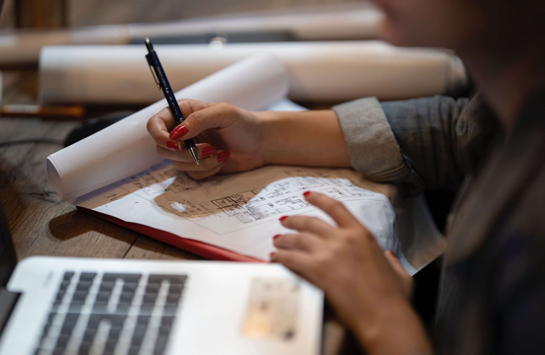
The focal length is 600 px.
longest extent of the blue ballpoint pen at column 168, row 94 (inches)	5.9
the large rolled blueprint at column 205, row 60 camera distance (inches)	33.5
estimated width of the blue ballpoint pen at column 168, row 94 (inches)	0.4
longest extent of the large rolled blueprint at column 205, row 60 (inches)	23.8
